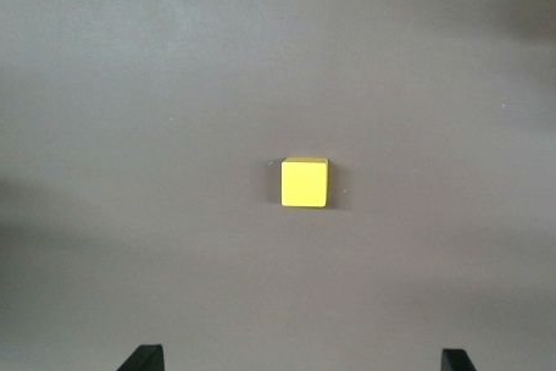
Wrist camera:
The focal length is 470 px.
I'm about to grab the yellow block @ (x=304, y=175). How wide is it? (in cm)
5 centimeters
